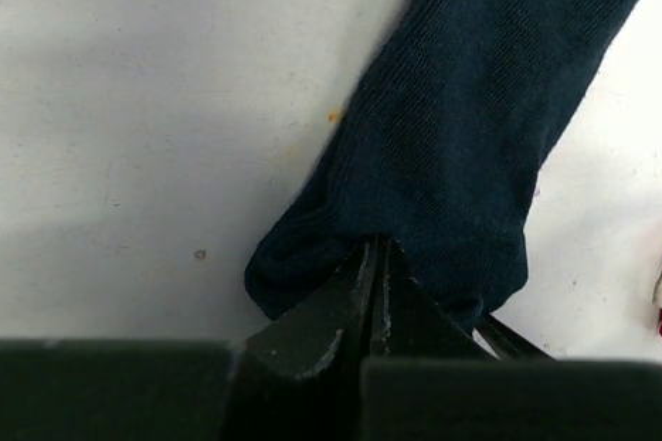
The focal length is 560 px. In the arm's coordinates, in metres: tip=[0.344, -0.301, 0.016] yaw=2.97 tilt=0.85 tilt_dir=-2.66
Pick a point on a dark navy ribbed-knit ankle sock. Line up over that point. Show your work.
Dark navy ribbed-knit ankle sock: pixel (458, 109)
Going straight down, the gripper lands at: (365, 241)
Error right in the image ≈ 0.021 m
Error up in the image ≈ 0.036 m
Image right, in the arm's axes = (cos(yaw), sin(yaw)) = (cos(2.97), sin(2.97)) = (-0.985, 0.171)
Image up, in the arm's axes = (-sin(yaw), cos(yaw)) = (-0.171, -0.985)
Move = error right × image right + error up × image up = 0.021 × (-0.985, 0.171) + 0.036 × (-0.171, -0.985) = (-0.027, -0.032) m
Target = tip + move = (0.344, -0.301) + (-0.027, -0.032) = (0.317, -0.333) m
Distance to move = √((-0.027)² + (-0.032)²) = 0.042 m
Lined up already (within 0.02 m)? 0.042 ≥ 0.02, so no
